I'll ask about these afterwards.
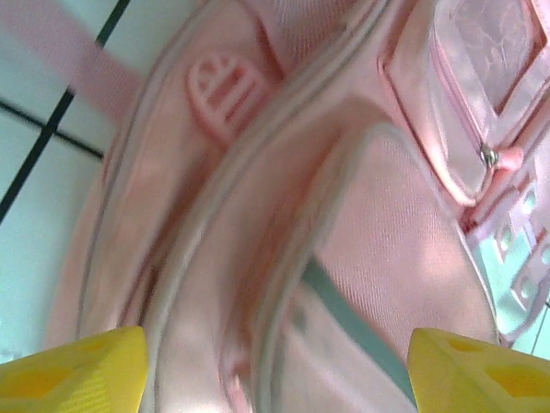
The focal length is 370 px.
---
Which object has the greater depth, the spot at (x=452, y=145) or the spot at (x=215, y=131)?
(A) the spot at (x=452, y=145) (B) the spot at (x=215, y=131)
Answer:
A
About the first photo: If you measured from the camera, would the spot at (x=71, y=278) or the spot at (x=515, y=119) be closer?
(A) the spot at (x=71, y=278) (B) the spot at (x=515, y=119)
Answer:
A
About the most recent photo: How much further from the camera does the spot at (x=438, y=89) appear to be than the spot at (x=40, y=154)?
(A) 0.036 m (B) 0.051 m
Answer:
A
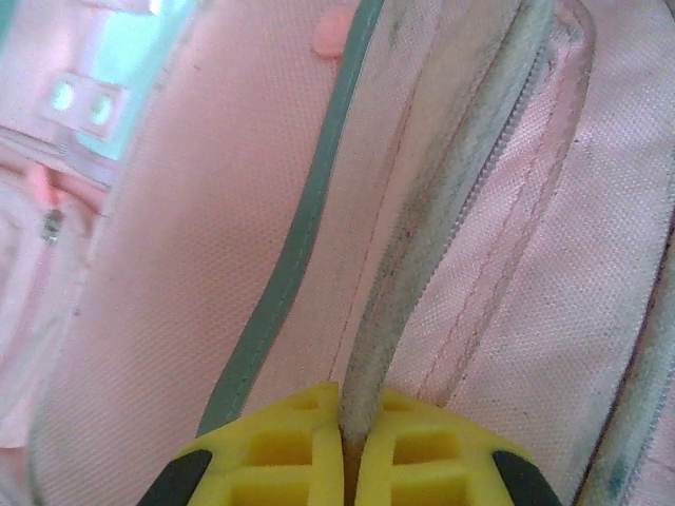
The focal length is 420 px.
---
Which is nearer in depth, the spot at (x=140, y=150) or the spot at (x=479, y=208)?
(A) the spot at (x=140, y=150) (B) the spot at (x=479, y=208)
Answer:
B
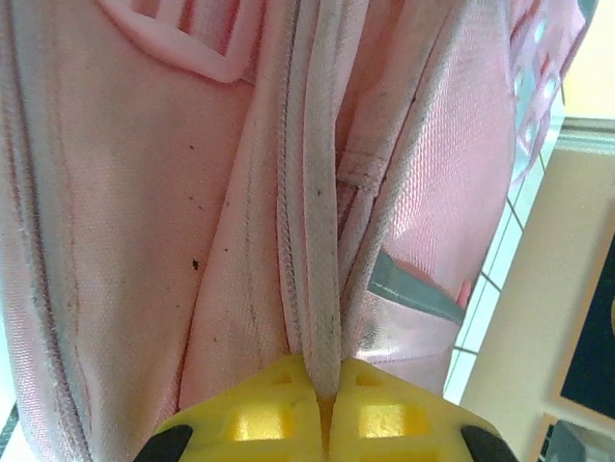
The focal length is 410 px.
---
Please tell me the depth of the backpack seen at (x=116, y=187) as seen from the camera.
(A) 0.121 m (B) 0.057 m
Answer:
A
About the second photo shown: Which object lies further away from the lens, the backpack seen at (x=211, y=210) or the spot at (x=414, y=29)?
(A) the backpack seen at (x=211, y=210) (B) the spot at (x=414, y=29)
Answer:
A
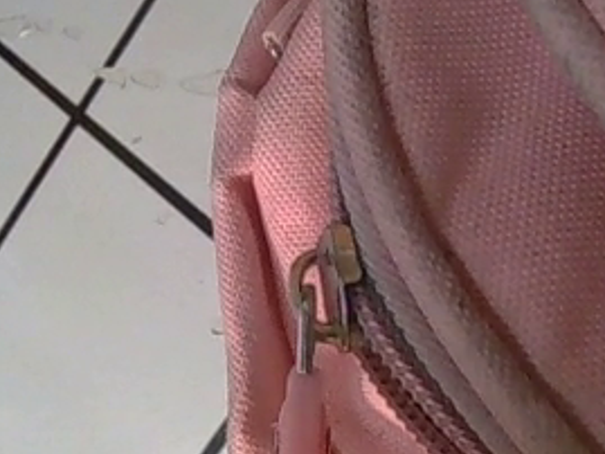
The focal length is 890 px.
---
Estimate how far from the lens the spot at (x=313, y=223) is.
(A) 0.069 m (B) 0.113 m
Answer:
B
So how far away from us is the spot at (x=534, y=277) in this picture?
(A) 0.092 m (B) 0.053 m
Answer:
A
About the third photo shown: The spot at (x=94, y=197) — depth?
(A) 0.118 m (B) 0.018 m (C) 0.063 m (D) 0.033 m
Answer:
A
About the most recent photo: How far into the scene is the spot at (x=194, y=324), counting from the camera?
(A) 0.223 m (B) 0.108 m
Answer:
A
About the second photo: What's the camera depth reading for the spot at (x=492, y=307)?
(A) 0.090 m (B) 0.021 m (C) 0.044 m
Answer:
A
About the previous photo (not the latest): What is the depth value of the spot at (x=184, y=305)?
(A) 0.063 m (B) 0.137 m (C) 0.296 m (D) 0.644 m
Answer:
B
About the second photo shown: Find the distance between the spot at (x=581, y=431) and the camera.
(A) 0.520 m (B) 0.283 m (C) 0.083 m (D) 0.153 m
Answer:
C
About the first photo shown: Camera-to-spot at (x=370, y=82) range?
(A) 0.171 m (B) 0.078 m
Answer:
A
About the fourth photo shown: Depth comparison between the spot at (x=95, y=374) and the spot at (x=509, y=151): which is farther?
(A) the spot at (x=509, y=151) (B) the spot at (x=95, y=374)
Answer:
B
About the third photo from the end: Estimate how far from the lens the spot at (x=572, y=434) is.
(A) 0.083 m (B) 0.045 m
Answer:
A
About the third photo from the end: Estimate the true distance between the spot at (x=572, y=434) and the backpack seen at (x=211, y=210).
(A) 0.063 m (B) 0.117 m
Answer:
B
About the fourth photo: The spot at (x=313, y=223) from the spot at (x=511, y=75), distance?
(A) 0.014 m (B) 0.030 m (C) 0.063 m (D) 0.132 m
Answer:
B
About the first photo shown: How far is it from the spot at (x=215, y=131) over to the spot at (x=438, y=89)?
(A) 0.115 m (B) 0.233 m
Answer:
A
